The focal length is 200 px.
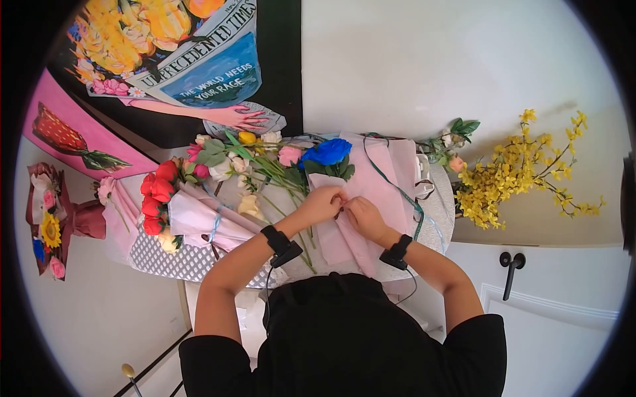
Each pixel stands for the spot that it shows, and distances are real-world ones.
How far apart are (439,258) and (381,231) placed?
0.141m

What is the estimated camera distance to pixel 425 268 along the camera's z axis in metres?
0.375

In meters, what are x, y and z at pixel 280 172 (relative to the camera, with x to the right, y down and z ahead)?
(-0.110, -0.074, 0.478)

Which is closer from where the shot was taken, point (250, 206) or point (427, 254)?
point (427, 254)

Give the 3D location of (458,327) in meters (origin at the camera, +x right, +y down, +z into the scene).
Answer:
(0.208, 0.195, 0.224)

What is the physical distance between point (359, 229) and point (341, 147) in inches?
7.24

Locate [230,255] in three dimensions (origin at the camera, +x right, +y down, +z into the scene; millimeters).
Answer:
(-170, 93, 322)

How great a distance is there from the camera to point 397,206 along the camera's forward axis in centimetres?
50.7

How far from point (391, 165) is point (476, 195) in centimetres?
32.3

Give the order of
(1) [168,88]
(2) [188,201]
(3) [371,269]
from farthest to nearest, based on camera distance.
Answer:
(3) [371,269], (2) [188,201], (1) [168,88]

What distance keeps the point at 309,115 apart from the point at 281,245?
28.5 centimetres

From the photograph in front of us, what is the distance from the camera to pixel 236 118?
0.386 metres

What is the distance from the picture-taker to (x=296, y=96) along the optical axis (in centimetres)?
33.5

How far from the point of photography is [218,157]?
0.437 meters

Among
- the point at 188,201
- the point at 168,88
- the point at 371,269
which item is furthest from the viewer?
the point at 371,269

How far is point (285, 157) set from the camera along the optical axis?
46.7cm

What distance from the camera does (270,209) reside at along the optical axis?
1.647 feet

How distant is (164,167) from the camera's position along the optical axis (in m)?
0.345

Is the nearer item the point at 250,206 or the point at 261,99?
the point at 261,99

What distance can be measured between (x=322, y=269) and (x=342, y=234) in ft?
0.337

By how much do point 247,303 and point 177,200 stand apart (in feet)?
1.905

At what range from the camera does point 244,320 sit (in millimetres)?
713

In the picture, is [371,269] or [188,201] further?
[371,269]
